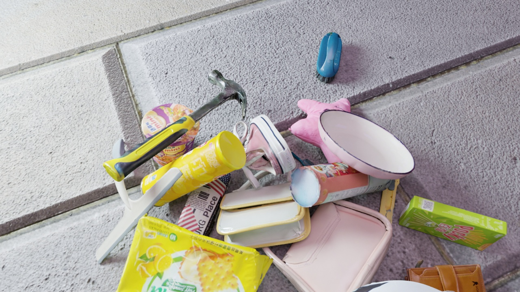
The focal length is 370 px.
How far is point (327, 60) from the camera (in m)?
0.888
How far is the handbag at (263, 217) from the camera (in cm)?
70.3
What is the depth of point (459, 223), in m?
0.664
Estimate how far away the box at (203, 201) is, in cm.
73.7
